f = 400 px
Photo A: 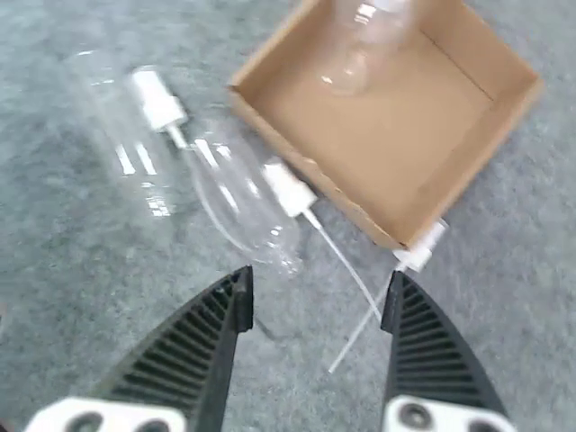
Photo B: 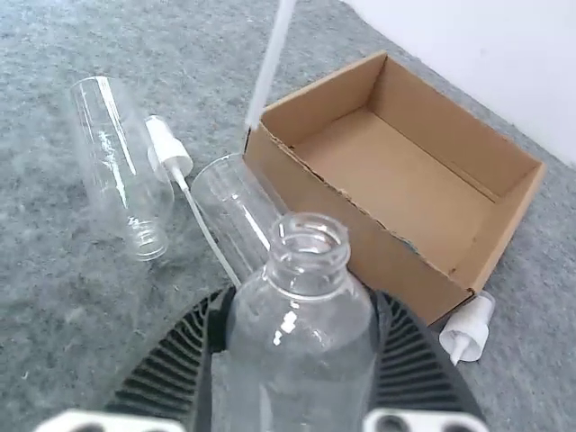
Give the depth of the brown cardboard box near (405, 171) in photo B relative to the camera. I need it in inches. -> Its depth is about 13.2 inches.
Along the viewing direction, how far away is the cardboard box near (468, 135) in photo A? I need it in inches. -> Looks like 13.2 inches.
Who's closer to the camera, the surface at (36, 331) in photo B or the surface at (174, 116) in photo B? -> That would be the surface at (36, 331) in photo B.
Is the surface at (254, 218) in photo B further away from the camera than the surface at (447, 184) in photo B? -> No.
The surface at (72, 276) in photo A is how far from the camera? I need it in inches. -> 11.3 inches from the camera.
